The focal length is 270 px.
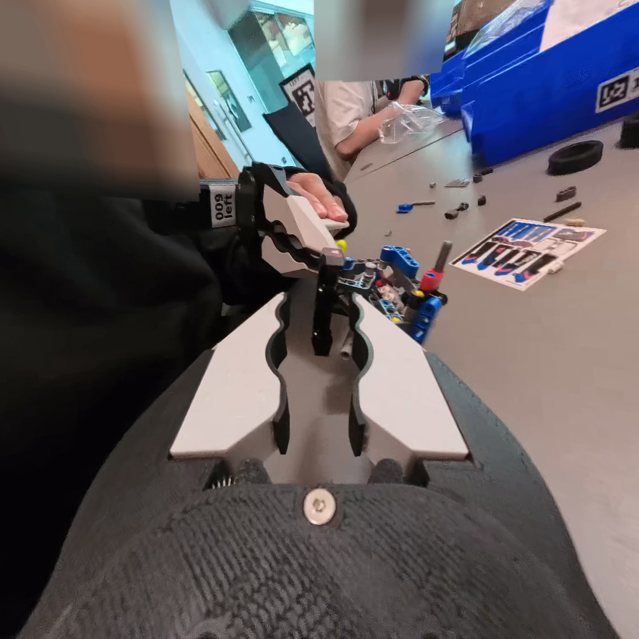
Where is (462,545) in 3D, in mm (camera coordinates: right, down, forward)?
(24, 38, 45)

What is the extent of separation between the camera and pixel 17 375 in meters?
0.20

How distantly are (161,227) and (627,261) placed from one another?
350mm

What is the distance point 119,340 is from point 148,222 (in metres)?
0.13

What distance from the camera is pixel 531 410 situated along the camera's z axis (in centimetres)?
15.1

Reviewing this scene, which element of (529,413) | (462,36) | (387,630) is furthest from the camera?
(462,36)

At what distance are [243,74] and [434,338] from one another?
5.70 meters

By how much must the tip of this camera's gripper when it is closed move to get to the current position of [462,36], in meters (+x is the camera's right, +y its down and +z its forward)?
(0.610, -1.197, 0.995)

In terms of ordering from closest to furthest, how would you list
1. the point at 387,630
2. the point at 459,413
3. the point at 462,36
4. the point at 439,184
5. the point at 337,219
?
1. the point at 387,630
2. the point at 459,413
3. the point at 337,219
4. the point at 439,184
5. the point at 462,36

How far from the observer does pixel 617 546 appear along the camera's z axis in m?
0.10

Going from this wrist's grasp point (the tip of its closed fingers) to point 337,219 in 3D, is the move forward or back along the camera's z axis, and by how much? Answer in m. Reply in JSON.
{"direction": "forward", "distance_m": 0.063}

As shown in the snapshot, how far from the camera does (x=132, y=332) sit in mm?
279

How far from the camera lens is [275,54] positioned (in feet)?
14.12

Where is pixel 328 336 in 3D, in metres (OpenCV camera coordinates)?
(0.006, 0.011, 0.163)

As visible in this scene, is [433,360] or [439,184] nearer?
[433,360]

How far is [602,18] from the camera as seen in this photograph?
0.36 m

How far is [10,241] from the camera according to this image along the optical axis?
0.25 m

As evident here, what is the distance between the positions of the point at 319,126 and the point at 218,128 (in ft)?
10.82

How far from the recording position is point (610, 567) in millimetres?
103

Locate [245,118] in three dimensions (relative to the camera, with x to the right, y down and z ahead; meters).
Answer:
(-1.116, -3.022, 4.041)

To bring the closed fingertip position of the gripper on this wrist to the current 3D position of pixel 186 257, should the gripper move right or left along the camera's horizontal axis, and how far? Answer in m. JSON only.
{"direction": "left", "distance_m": 0.176}

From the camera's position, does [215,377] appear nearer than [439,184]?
Yes

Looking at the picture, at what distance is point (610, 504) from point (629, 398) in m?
0.06

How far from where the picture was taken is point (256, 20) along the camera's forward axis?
4038 mm

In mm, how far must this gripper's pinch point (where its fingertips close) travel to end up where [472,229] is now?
240

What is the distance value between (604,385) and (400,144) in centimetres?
77.9

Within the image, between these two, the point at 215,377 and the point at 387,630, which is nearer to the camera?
the point at 387,630
